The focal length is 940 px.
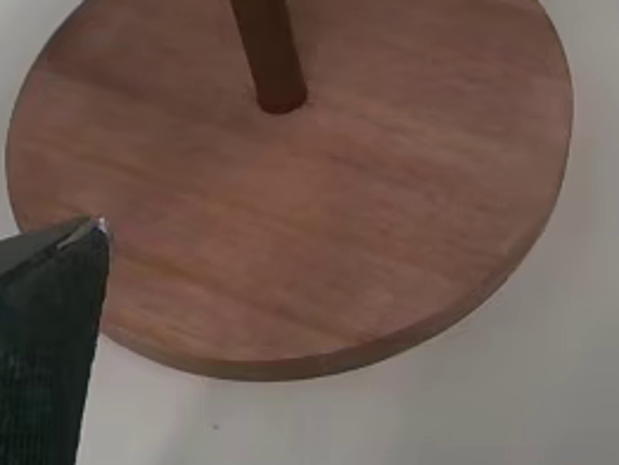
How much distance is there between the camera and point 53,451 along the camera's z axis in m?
0.087

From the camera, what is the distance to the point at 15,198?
227mm

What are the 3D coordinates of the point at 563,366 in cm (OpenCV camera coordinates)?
(5.2, 2.8, 19.3)

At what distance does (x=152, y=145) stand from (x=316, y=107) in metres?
0.041

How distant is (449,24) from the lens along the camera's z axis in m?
0.233

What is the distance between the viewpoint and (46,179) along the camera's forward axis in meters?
0.228

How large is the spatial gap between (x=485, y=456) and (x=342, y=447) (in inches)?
1.12

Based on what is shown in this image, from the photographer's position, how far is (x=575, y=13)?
0.241m

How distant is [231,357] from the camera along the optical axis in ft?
0.642

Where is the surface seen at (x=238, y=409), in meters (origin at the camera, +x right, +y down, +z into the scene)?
(-0.015, 0.037, 0.200)

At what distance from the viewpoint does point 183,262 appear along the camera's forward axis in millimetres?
210

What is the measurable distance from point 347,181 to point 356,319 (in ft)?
0.114

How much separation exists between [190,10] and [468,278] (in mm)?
110

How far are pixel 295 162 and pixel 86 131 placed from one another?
5.5 cm

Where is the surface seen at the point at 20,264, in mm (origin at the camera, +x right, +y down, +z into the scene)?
(-25, 3, 83)

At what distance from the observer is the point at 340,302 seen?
0.648 feet

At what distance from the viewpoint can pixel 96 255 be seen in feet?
0.329
